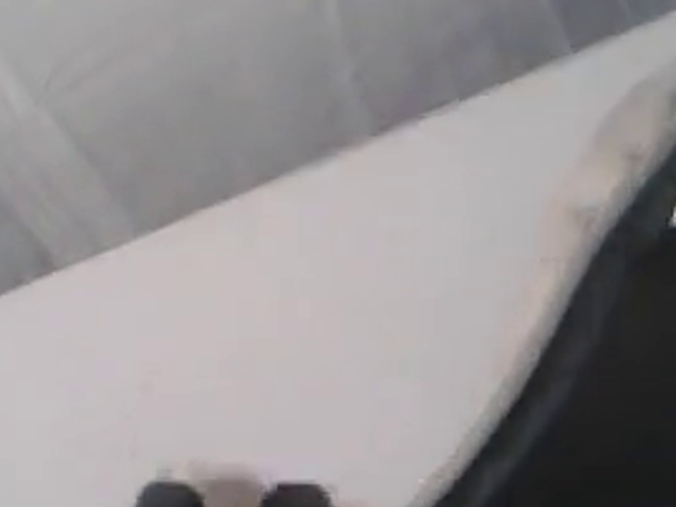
closest between point <81, 437> and point <119, 263>: Point <81, 437>
true distance point <377, 137> to point <119, 263>: 169 millimeters
point <137, 331> camera depth: 620 millimeters
farthest of point <182, 208> and point <203, 311>: Point <182, 208>
depth at point <334, 122>: 722 millimeters
viewer distance to point <377, 137>: 728 millimeters
point <137, 331> / point <334, 122> distance: 183 millimeters
